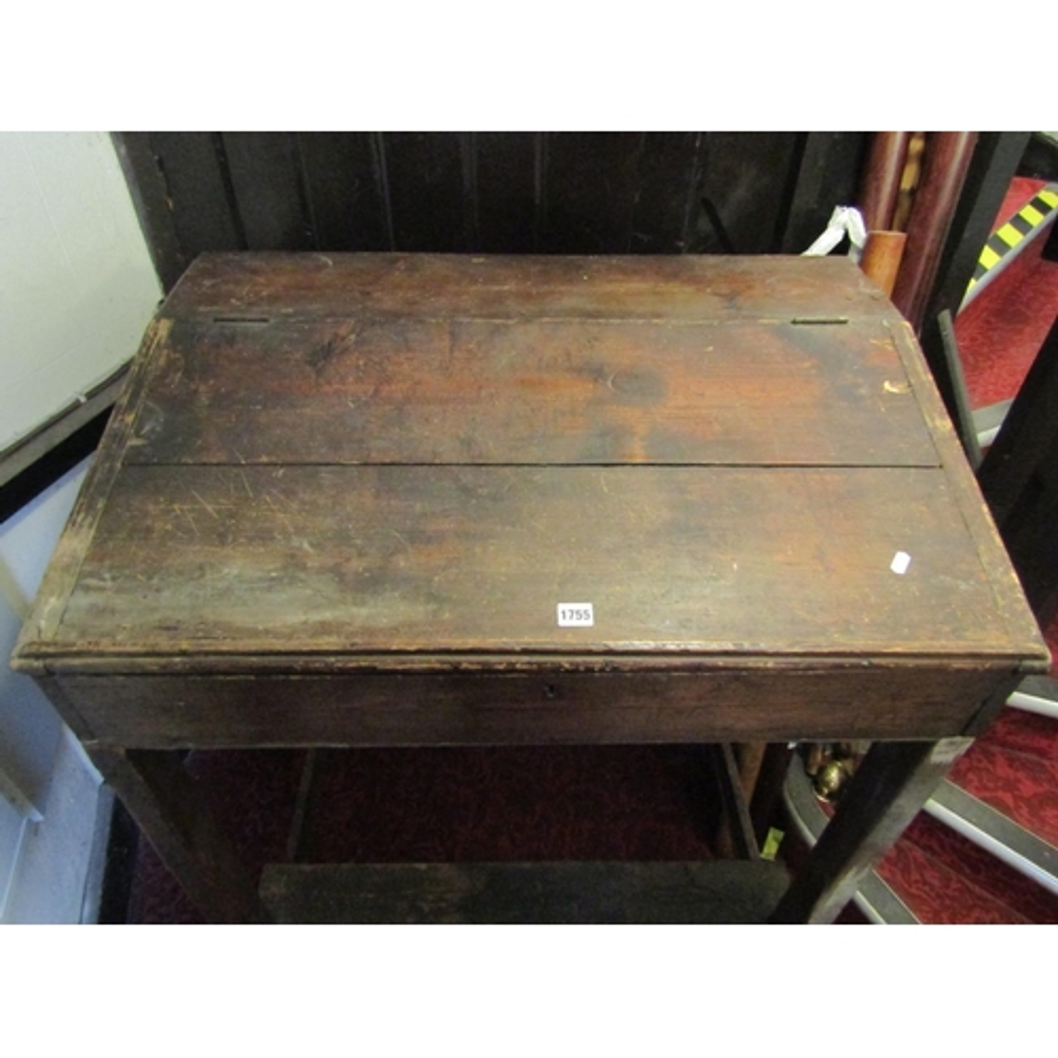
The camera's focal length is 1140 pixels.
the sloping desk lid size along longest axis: 82.0 centimetres.
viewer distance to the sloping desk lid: 107.6 centimetres.
